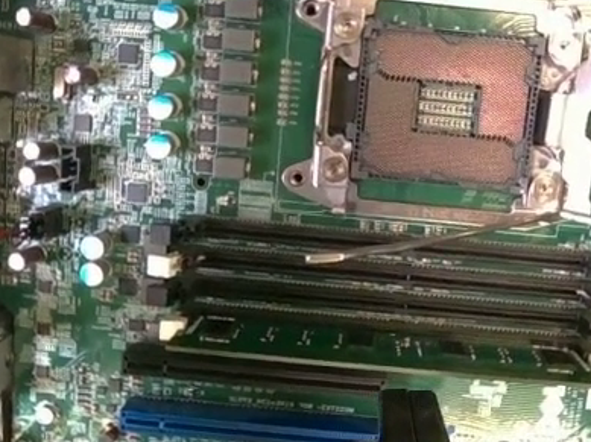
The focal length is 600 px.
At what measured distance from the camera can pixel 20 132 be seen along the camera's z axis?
21.1cm

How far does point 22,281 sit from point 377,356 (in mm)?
127

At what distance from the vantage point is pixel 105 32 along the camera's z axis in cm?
20.1

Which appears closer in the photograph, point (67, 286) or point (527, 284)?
point (527, 284)

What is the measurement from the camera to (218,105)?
195mm

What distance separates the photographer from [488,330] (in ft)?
0.678

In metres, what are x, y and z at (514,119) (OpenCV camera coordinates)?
(0.072, -0.034, 0.190)

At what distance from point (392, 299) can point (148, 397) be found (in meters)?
0.095

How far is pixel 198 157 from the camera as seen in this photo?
20.6cm

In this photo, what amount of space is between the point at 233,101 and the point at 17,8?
79 mm

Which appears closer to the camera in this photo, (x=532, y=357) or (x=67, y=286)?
(x=532, y=357)

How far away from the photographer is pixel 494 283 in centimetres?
20.0

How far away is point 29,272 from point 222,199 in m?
0.073

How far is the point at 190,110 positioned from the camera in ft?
0.665

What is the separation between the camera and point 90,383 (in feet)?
0.742

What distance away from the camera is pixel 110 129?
20.7 cm

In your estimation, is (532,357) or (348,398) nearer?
(532,357)

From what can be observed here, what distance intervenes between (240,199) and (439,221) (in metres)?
0.068

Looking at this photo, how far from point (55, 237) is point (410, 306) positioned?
0.404 ft

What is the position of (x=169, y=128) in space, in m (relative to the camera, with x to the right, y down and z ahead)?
(-0.042, -0.031, 0.205)

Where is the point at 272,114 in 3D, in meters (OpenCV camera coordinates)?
(-0.007, -0.036, 0.200)
